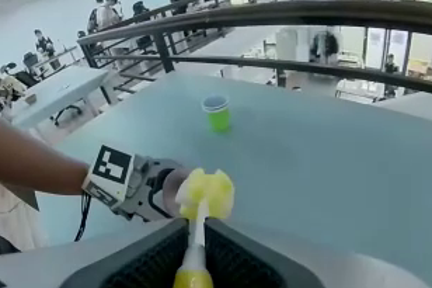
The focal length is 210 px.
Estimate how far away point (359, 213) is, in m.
0.30
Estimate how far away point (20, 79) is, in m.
2.17
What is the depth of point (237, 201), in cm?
39.4
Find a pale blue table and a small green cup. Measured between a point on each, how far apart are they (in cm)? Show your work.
Pale blue table: pixel (351, 168), depth: about 37.8 cm
Small green cup: pixel (216, 116), depth: about 54.0 cm
Offset in the image plane: about 29.4 cm
Depth offset = 54.0 - 37.8 = 16.2 cm
Total distance = sqrt(offset in the image plane^2 + depth offset^2) = sqrt(29.4^2 + 16.2^2) = 33.6 cm
